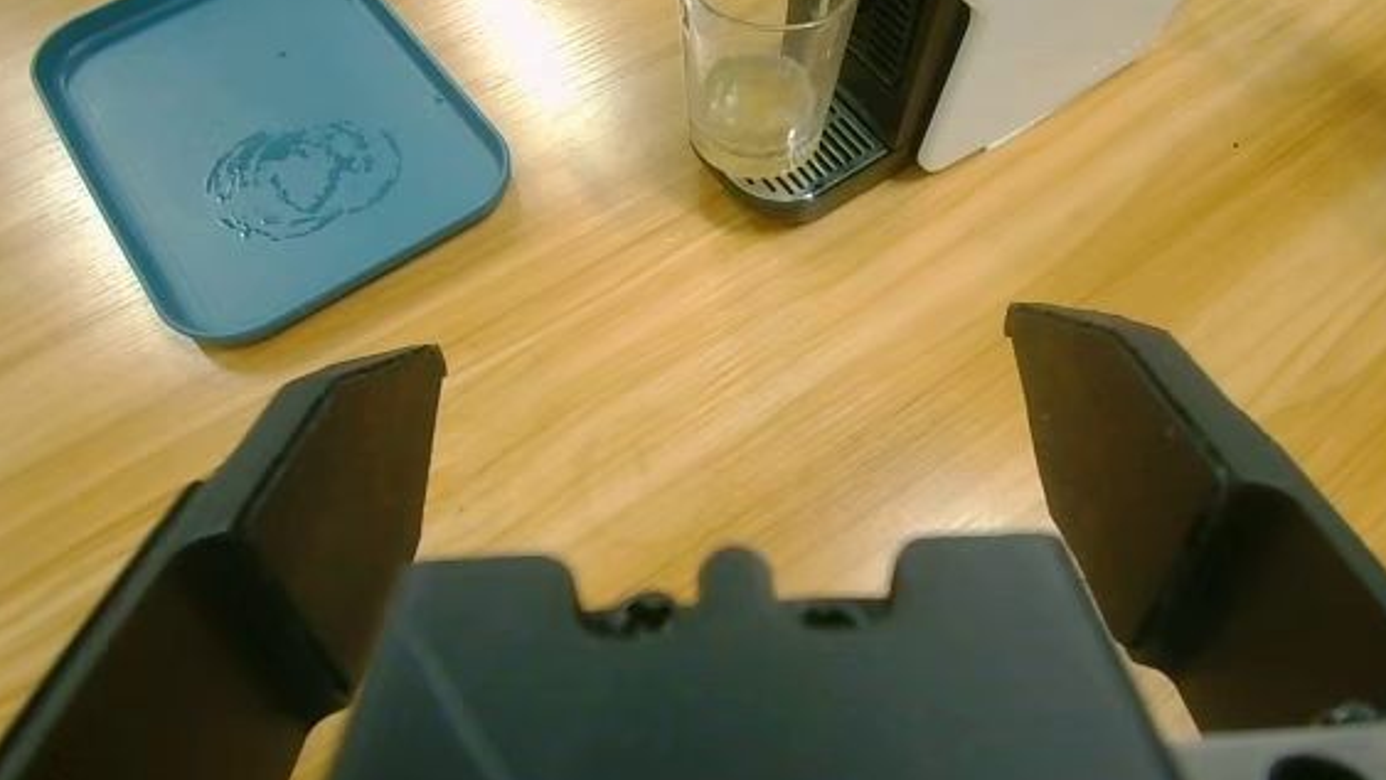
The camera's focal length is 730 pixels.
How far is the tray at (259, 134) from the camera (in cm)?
35.2
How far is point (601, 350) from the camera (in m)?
0.331
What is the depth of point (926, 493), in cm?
31.0
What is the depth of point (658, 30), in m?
0.414
